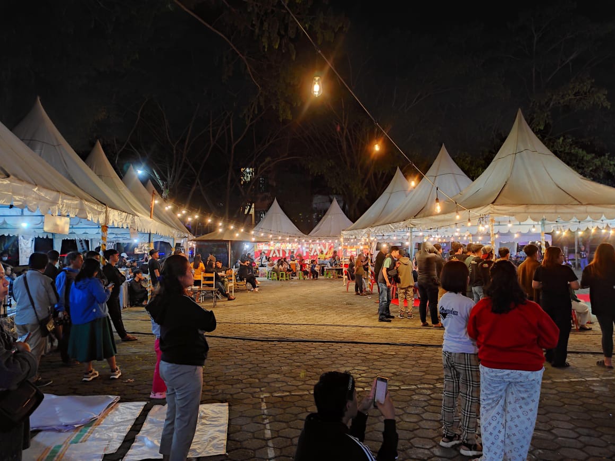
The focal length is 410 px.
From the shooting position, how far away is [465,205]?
35.3 feet

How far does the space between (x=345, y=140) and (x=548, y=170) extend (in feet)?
53.2

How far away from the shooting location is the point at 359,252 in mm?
23795

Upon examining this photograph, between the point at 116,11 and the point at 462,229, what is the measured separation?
43.3 feet

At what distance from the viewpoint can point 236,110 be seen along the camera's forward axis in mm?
22659

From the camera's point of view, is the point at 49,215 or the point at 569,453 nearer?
the point at 569,453

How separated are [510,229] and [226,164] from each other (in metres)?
17.8

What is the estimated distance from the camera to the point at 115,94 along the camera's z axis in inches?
667

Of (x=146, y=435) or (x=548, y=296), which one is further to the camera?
(x=548, y=296)

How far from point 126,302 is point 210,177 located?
1630 centimetres

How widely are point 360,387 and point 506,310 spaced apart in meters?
2.53

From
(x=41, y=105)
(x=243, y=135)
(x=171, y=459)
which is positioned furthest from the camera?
(x=243, y=135)

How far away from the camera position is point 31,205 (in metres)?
5.56

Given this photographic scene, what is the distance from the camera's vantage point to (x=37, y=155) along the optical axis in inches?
275

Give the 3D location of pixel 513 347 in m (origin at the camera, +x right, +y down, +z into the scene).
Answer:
(1.42, 0.81, 2.81)

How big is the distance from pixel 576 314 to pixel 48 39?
503 inches

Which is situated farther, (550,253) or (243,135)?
(243,135)

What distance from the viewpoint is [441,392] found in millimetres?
4726

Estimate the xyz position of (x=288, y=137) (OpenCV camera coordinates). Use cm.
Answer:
(-122, -610, 2684)

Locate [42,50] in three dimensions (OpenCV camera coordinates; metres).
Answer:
(-6.02, -4.09, 9.28)

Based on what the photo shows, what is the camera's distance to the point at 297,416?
13.6 ft

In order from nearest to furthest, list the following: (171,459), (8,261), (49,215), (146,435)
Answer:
(171,459) → (146,435) → (49,215) → (8,261)

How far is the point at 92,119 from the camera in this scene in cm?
1268
